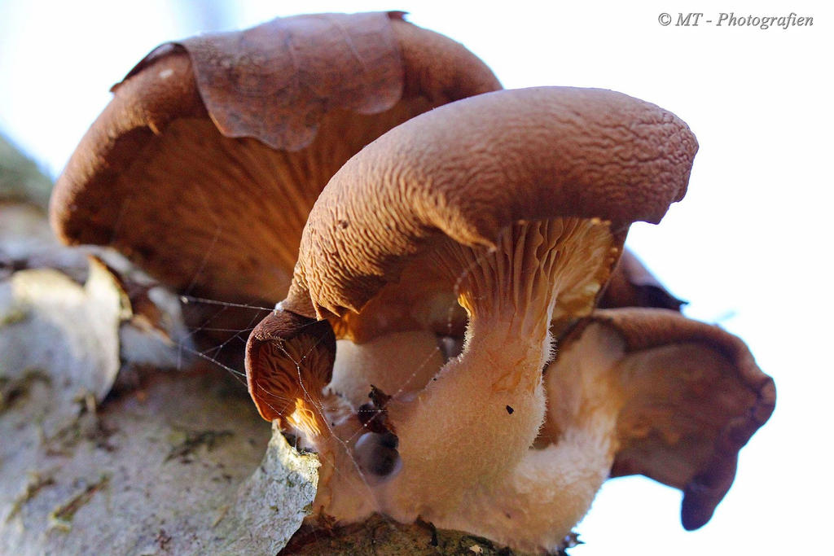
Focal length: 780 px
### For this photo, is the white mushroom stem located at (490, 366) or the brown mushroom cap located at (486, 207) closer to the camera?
The brown mushroom cap

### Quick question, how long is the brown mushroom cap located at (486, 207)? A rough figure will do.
0.06m

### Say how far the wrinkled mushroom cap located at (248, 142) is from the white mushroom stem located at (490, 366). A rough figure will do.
0.06m

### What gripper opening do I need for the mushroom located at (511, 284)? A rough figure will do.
0.07m

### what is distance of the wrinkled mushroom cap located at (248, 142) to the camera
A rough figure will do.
0.14m

